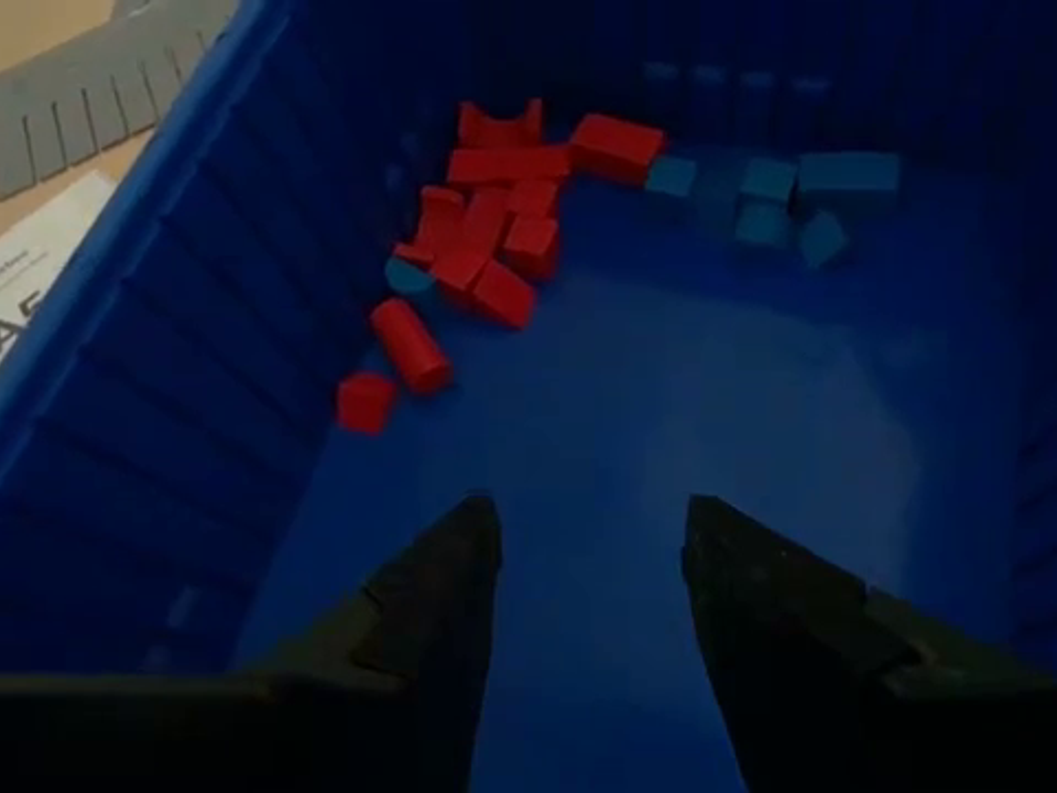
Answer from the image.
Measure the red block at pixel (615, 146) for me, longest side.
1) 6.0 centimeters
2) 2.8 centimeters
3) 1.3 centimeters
1
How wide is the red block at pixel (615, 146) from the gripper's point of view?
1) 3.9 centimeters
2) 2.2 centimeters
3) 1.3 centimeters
1
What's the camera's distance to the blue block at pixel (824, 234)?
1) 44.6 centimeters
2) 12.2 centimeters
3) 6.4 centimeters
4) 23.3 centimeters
1
